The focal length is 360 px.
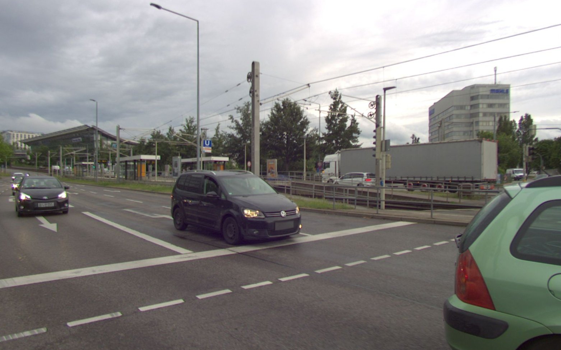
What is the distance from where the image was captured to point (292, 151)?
181 feet

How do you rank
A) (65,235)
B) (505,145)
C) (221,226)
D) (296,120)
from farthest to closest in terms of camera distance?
(296,120) > (505,145) > (65,235) > (221,226)

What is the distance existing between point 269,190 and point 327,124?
132 ft

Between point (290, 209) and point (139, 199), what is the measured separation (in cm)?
1664

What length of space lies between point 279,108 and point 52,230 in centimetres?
4741

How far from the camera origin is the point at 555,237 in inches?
108

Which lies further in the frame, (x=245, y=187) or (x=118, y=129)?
(x=118, y=129)

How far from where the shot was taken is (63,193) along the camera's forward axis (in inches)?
555

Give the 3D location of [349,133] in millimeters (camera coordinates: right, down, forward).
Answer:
(8776, -5145, 46145)

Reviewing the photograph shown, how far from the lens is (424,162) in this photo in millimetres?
30196

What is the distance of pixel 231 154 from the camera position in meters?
65.3

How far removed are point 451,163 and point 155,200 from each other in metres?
22.2

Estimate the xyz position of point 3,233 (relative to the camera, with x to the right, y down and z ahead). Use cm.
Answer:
(-752, 156, 940)

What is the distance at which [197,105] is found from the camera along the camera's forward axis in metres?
23.0

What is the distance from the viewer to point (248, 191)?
9.38 metres

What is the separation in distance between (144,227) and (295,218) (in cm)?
517

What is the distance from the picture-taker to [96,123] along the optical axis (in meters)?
48.3

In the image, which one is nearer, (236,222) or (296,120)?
(236,222)

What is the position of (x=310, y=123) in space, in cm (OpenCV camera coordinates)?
(459, -776, 5578)

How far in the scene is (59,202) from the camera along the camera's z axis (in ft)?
44.4

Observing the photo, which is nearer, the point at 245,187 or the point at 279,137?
the point at 245,187

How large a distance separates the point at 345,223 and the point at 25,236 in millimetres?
8873

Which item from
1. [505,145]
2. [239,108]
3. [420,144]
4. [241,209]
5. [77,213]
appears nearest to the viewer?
[241,209]
